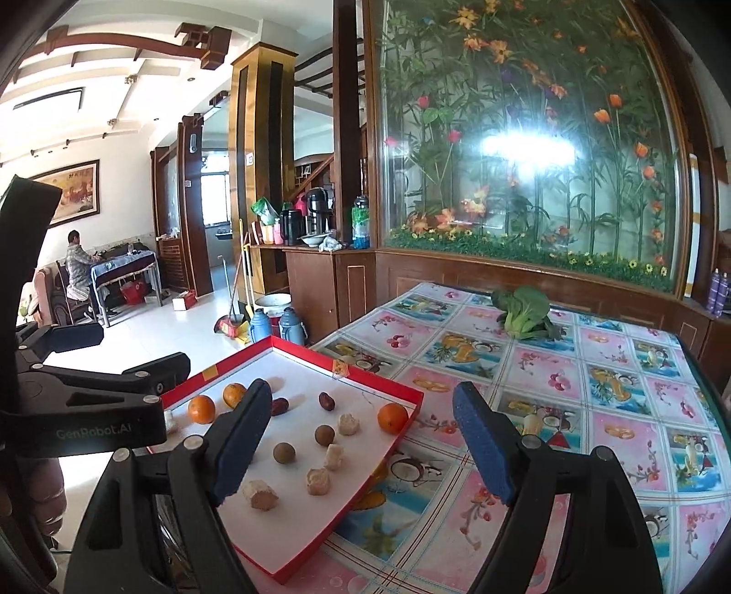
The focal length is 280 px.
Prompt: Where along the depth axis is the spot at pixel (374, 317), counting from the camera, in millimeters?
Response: 589

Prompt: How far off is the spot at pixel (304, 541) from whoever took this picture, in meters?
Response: 0.168

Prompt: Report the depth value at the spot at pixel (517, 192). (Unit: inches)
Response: 46.1

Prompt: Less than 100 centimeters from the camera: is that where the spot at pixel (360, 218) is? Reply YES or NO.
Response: NO

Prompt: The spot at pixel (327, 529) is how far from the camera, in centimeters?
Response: 16.7

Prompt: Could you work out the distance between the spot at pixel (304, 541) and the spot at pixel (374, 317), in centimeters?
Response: 46.1

